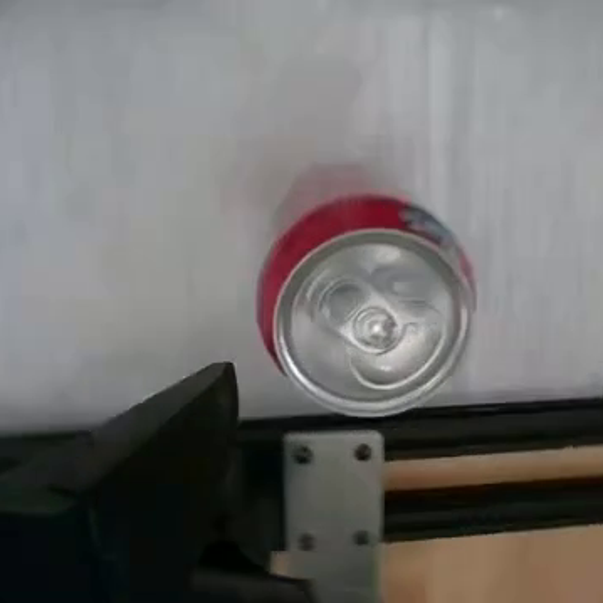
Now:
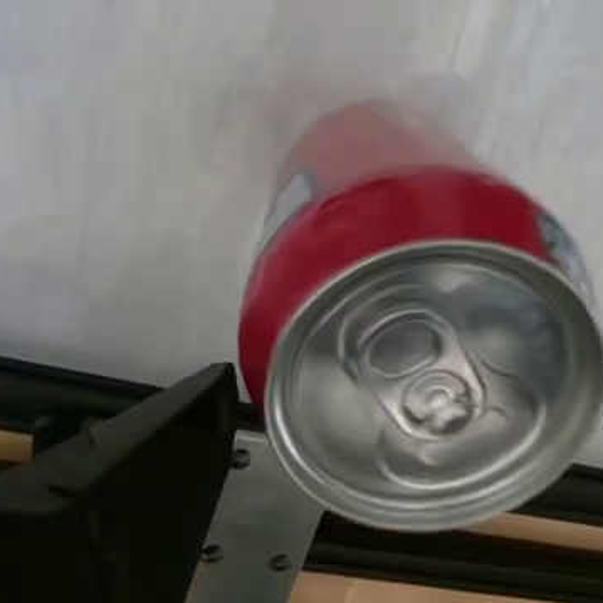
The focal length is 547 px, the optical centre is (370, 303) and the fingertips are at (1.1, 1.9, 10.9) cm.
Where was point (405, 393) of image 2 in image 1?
[354, 327]
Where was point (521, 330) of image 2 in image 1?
[413, 274]
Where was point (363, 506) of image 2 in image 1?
[358, 410]
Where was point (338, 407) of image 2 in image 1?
[322, 348]
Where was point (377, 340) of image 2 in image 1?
[328, 301]
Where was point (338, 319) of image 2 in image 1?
[304, 296]
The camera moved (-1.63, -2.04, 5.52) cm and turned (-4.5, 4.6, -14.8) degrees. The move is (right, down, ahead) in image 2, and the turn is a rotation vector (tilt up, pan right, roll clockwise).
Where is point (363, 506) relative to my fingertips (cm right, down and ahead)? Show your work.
In image 1: (358, 410)
Lens distortion: small
With the camera's turn undone = (358, 410) rotated by (4.5, -4.6, 14.8) degrees = (293, 355)
Parallax in y = 355 - 506 = -151 px
Pixels from centre = 355 - 303 = 52 px
Depth = (focal length * move down - pixels from centre * move ahead) / parallax = (547 * (-2.04) - 52 * 5.52) / (-151) = (-1115.88 - 287.04) / (-151) = -1402.92 / (-151) = 9.3 cm
Right of the camera = (x - centre x) * depth / focal length = (363 - 370) * 9.3 / 547 = -0.1 cm
Down from the camera = (y - centre y) * depth / focal length = (506 - 303) * 9.3 / 547 = 3.5 cm
From the fingertips = (right, down, depth) - fingertips = (-0.1, 3.5, 9.3) - (1.1, 1.9, 10.9) = (-1.2, 1.6, -1.6) cm
If I closed now, would that point be between the fingertips? yes
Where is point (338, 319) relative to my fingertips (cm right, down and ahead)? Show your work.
In image 1: (304, 296)
Lens distortion: small
With the camera's turn undone = (304, 296) rotated by (4.5, -4.6, 14.8) degrees = (269, 230)
Parallax in y = 230 - 319 = -89 px
Pixels from centre = 230 - 303 = -73 px
Depth = (focal length * move down - pixels from centre * move ahead) / parallax = (547 * (-2.04) - (-73) * 5.52) / (-89) = (-1115.88 - (-402.96)) / (-89) = -712.92 / (-89) = 8.0 cm
Right of the camera = (x - centre x) * depth / focal length = (338 - 370) * 8.0 / 547 = -0.5 cm
Down from the camera = (y - centre y) * depth / focal length = (319 - 303) * 8.0 / 547 = 0.2 cm
From the fingertips = (right, down, depth) - fingertips = (-0.5, 0.2, 8.0) - (1.1, 1.9, 10.9) = (-1.6, -1.7, -2.9) cm
If I closed now, would that point be between the fingertips? no
